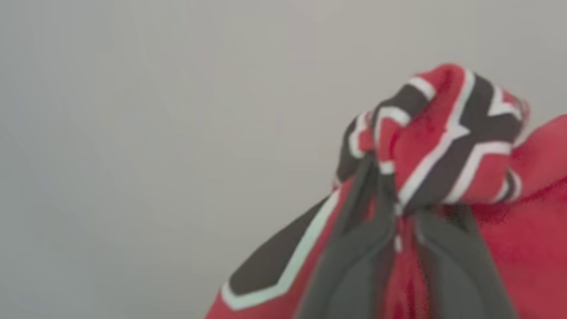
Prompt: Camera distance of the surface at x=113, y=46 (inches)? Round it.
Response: around 22in

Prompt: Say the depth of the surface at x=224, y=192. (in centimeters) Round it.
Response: around 64cm

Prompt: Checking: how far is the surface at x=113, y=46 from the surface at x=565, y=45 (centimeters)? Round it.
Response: around 48cm

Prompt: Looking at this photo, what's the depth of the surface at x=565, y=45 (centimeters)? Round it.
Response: around 45cm

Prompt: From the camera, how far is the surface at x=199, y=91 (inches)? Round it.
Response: around 23in

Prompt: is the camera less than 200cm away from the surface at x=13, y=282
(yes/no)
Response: yes

